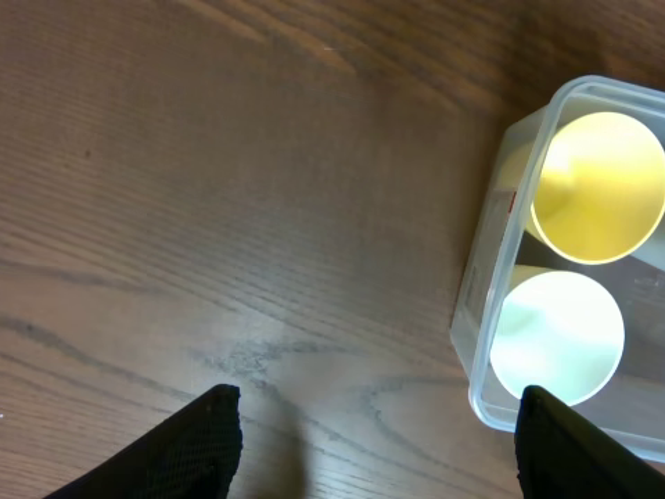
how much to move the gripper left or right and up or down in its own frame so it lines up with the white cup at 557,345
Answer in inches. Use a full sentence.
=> To line the gripper up with the white cup at 557,345 in its own frame, it should move 4.0 inches right and 3.3 inches down.
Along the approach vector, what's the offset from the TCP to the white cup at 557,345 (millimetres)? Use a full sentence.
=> The white cup at 557,345 lies ahead of the gripper tips, along the gripper axis, by 127 millimetres.
